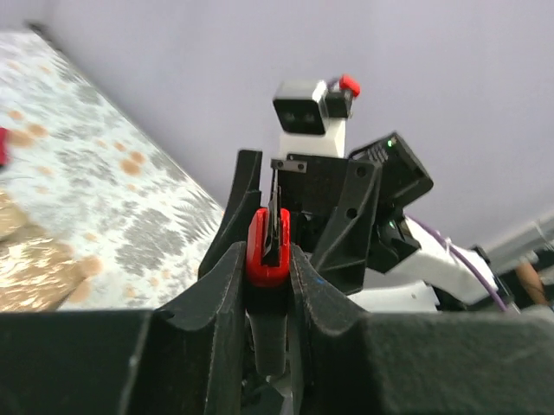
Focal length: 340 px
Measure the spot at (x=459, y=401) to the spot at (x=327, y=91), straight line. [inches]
10.5 inches
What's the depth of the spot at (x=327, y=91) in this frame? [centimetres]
27.0 centimetres
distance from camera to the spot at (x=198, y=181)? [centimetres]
81.4 centimetres
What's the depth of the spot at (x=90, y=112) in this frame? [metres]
0.674 metres
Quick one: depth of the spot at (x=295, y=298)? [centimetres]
8.9 centimetres
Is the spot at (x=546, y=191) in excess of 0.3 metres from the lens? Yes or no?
yes
